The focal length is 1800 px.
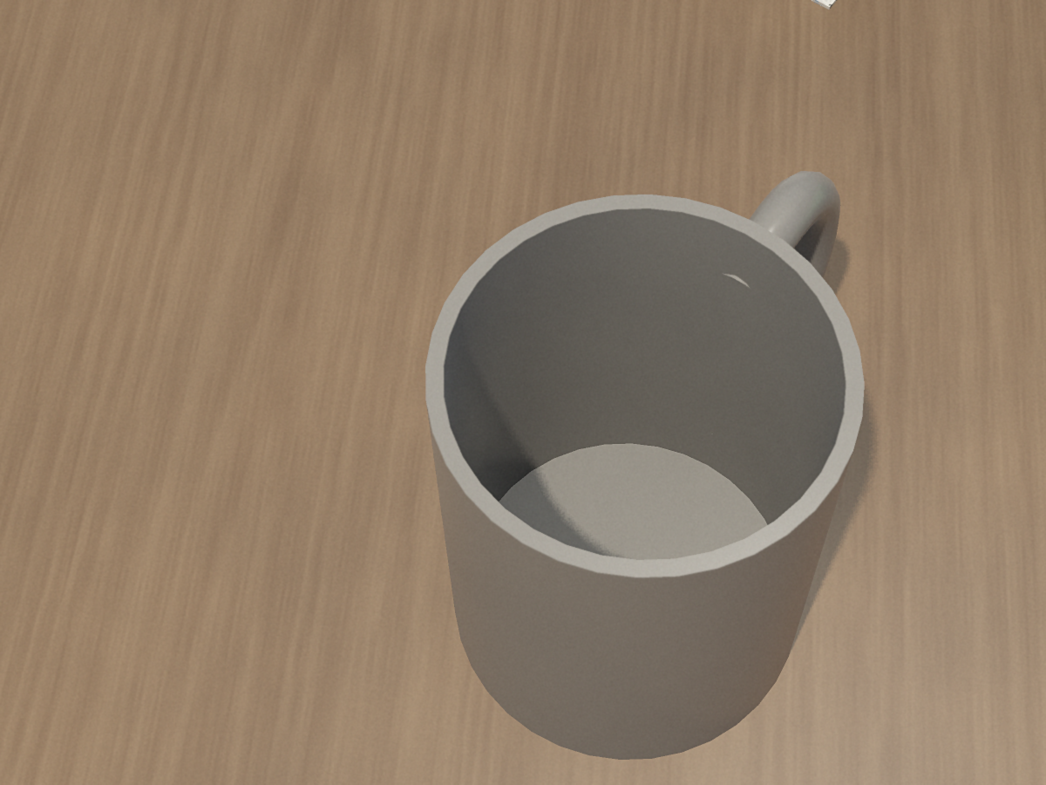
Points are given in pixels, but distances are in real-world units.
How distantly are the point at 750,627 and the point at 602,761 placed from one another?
6.4 cm

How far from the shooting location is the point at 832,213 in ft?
1.14

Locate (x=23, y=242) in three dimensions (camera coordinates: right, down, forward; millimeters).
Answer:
(-119, -35, 428)

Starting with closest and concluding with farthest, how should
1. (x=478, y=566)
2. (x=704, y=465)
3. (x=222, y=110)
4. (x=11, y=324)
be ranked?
1. (x=478, y=566)
2. (x=704, y=465)
3. (x=11, y=324)
4. (x=222, y=110)

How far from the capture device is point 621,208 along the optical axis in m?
0.32

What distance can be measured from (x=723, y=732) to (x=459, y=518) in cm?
9.3

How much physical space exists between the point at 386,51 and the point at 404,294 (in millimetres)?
72

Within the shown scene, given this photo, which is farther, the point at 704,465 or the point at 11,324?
the point at 11,324

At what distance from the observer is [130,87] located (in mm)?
450

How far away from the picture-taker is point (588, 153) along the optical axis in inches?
17.22

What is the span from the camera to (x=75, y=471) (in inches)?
15.68

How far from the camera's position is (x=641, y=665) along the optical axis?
317 millimetres

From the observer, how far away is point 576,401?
37.4 cm

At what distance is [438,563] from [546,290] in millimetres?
81

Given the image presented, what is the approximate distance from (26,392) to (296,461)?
6.5 cm

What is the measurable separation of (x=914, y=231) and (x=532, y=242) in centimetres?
14.3

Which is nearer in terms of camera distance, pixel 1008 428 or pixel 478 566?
pixel 478 566

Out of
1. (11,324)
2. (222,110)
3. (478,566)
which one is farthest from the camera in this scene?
(222,110)

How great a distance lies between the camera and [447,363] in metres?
0.31

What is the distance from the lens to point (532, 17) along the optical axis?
0.46m

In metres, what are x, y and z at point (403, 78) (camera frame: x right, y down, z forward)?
(-0.030, -0.078, 0.449)

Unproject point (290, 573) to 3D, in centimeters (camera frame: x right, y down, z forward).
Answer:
(-5.0, 3.9, 38.6)

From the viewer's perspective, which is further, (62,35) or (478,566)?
(62,35)
